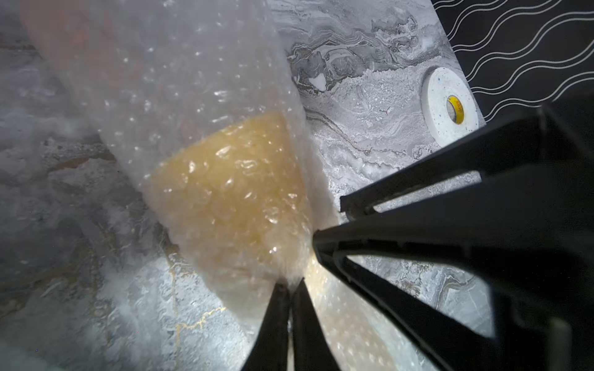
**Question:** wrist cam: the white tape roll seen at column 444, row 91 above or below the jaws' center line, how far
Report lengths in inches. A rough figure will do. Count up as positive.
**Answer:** 2

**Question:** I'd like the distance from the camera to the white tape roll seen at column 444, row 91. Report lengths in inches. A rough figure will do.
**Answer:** 12

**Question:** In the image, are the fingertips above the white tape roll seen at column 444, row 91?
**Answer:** no

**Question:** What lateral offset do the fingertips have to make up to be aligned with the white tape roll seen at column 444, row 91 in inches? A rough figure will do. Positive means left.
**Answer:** -9

